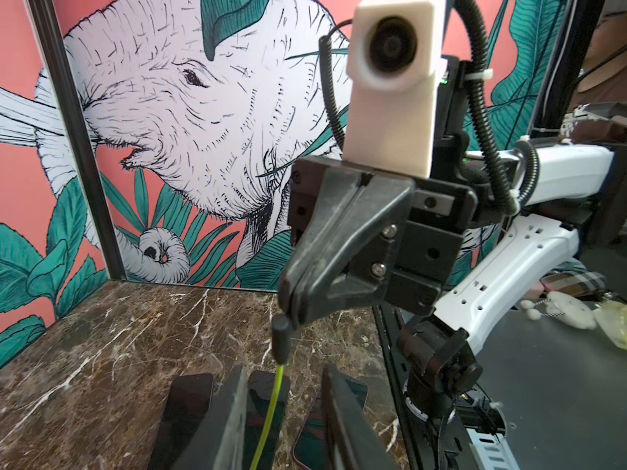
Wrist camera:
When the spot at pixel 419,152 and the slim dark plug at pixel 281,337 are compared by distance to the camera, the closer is the slim dark plug at pixel 281,337.
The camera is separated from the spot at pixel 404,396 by forty-four centimetres.
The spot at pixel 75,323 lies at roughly fifty-four centimetres from the camera.
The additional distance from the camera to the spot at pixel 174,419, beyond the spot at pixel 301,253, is twenty-eight centimetres.
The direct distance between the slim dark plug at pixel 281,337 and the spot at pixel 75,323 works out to seventy centimetres.
